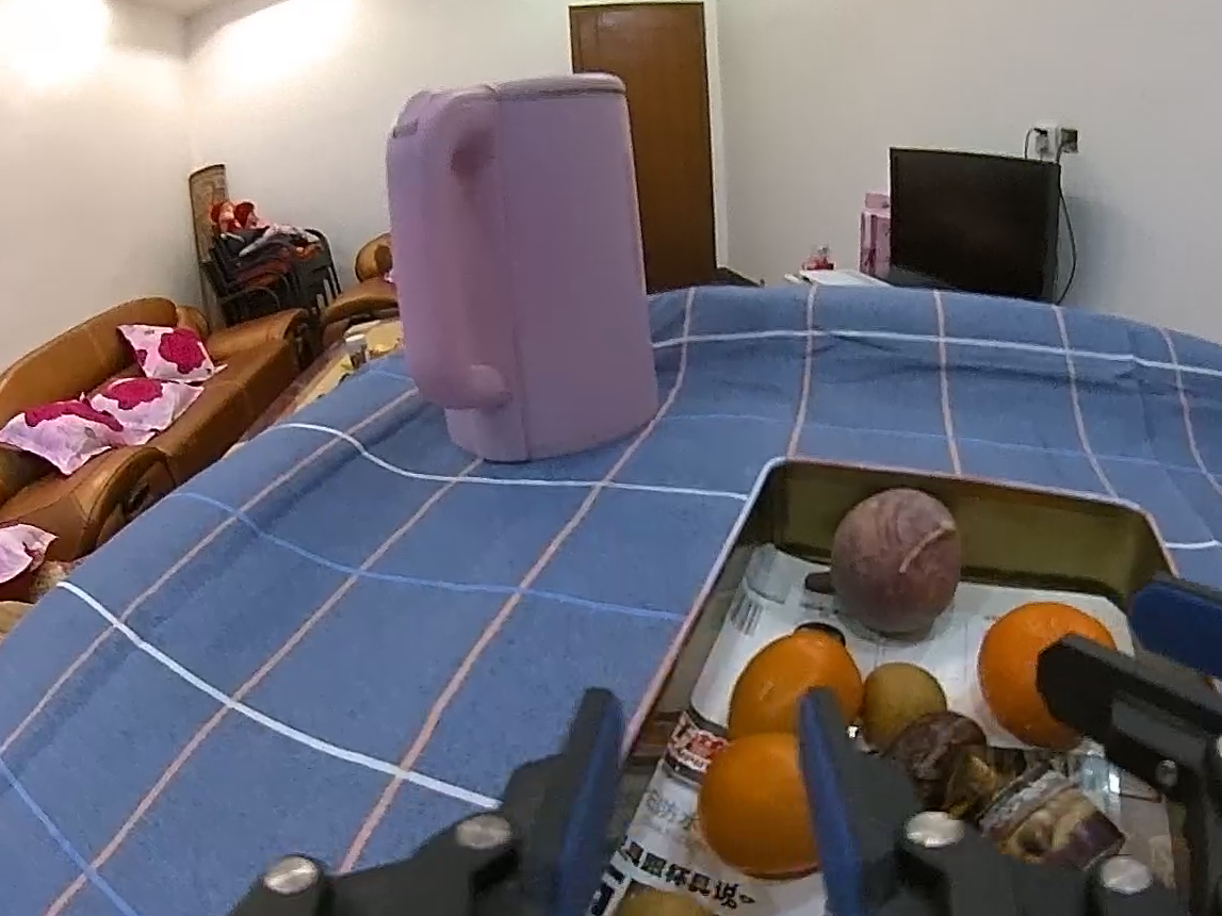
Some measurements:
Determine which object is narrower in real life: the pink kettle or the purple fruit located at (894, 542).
purple fruit
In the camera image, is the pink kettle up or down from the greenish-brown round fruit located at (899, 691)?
up
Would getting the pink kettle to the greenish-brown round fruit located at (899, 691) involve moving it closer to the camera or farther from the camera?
closer
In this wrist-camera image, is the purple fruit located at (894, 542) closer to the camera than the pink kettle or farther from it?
closer
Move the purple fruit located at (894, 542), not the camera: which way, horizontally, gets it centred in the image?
left
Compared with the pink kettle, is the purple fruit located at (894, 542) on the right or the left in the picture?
right
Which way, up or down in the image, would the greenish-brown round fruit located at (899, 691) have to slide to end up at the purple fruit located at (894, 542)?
up
